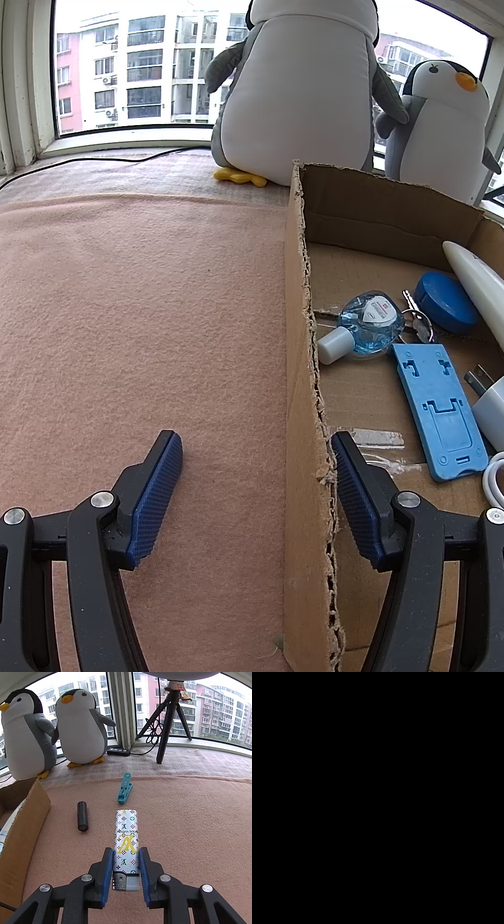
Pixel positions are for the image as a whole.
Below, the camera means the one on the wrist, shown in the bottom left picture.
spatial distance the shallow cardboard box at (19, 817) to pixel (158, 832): 19.9 cm
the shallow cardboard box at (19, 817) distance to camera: 14.9 cm
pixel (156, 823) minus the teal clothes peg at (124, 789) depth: -3.8 cm
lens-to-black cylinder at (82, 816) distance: 20.5 cm
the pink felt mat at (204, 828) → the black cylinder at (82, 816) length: 18.8 cm
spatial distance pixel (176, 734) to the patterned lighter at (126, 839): 43.3 cm
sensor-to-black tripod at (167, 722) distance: 28.9 cm
